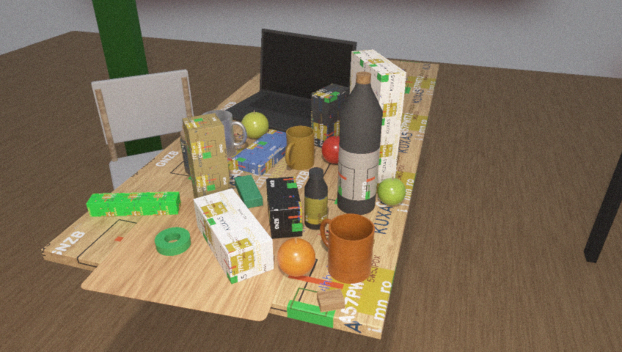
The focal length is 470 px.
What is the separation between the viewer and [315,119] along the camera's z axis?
1297 mm

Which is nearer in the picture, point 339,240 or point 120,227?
point 339,240

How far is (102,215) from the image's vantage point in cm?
103.9

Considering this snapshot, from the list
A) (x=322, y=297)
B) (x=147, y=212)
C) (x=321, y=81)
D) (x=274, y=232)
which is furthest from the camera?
(x=321, y=81)

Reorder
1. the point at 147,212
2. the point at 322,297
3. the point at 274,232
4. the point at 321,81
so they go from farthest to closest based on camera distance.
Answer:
the point at 321,81, the point at 147,212, the point at 274,232, the point at 322,297

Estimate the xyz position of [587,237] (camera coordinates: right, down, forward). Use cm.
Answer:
(146.3, 32.8, 248.4)

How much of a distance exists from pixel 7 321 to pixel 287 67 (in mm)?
1610

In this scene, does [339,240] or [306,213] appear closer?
[339,240]

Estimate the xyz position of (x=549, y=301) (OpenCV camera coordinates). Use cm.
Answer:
(106.4, 55.9, 209.7)

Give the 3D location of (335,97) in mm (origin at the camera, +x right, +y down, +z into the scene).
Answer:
(66, -210, 1259)

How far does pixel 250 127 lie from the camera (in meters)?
1.334

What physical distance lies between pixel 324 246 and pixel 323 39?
796mm

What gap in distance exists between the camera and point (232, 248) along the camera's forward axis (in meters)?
0.834

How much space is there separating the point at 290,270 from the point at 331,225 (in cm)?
11.2

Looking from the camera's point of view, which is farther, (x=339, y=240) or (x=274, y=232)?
(x=274, y=232)

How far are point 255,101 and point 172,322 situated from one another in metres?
1.039

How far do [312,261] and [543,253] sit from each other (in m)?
1.933

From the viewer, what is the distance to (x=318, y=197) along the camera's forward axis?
959 mm

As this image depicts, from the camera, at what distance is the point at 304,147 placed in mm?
1187

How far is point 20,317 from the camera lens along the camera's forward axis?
6.604 ft

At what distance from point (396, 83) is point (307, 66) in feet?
1.981

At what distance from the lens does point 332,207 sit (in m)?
1.073

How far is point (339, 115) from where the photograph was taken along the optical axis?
51.33 inches
